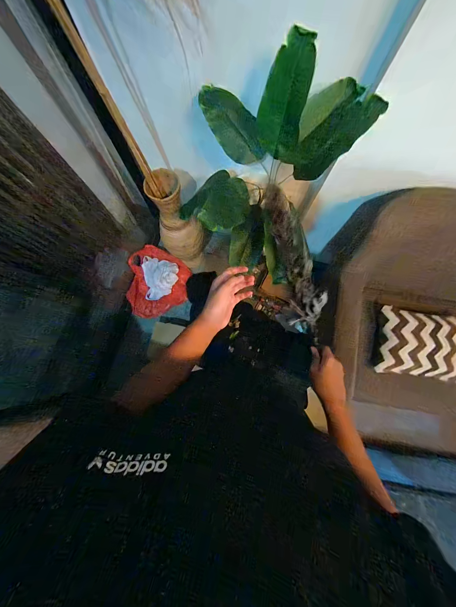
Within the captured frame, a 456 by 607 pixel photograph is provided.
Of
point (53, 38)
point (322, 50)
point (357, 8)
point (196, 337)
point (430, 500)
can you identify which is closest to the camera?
point (196, 337)

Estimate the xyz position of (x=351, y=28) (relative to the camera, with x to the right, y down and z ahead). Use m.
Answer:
(0.308, -0.684, 0.571)

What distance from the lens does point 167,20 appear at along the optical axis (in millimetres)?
672

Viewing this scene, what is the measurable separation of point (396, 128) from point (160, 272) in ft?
4.157

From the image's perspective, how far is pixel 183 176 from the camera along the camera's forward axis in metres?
1.137

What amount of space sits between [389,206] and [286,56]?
1.543 ft

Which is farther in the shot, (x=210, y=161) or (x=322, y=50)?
(x=210, y=161)

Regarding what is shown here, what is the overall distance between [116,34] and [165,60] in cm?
14.7

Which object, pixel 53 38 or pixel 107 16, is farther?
pixel 53 38

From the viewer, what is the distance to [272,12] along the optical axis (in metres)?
0.606

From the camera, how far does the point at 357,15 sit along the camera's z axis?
21.72 inches

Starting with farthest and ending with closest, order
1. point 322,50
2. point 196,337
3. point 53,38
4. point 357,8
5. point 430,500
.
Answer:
point 430,500
point 53,38
point 322,50
point 357,8
point 196,337

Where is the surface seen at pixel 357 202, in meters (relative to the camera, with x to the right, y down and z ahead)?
(0.414, -0.323, 0.734)

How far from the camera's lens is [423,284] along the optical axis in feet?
2.674

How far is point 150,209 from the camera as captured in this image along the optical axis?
4.852 feet

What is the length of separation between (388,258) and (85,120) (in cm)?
129.5

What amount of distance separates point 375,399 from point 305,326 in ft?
2.502

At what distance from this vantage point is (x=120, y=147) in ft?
3.600

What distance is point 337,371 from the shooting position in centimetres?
53.4

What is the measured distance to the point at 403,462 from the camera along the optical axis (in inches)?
36.07

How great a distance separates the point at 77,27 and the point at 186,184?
584mm

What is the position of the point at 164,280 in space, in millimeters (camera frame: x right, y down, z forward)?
(-411, -149, 1487)

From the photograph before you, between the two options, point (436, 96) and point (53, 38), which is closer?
point (436, 96)
